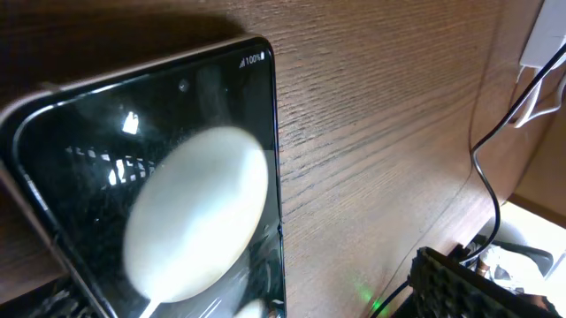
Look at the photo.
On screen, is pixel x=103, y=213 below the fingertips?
no
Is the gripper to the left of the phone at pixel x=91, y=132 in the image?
no
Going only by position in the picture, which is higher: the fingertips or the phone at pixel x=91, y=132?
the phone at pixel x=91, y=132
